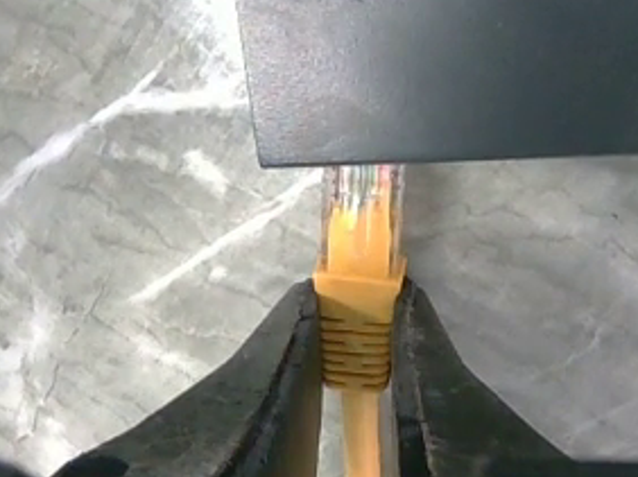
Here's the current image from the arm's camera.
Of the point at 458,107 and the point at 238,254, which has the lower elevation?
The point at 238,254.

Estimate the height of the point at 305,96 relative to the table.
0.026 metres.

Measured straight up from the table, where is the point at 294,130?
0.026 metres.

